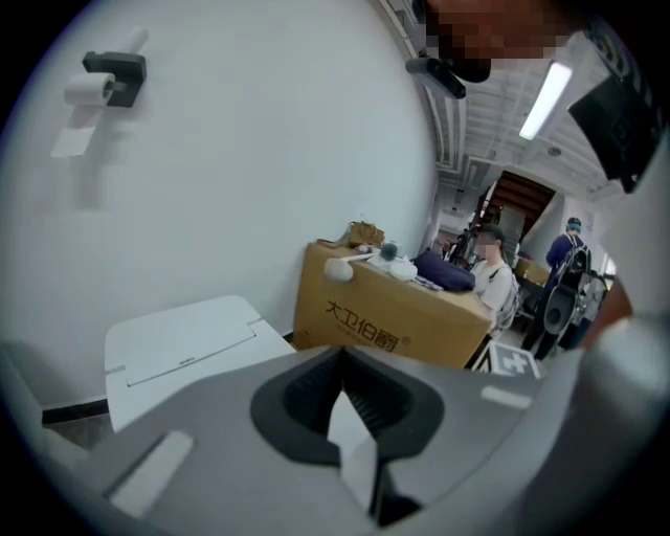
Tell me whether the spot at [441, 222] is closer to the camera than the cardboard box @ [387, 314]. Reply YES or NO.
NO
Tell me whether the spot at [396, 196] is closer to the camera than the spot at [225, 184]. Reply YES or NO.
NO
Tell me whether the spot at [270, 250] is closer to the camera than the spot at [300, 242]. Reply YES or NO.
YES
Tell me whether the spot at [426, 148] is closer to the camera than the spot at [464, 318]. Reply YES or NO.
NO
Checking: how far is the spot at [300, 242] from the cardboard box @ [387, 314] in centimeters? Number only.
51.7
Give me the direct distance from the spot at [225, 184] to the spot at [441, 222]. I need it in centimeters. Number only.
531.5
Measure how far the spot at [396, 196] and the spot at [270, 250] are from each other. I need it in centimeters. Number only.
139.1
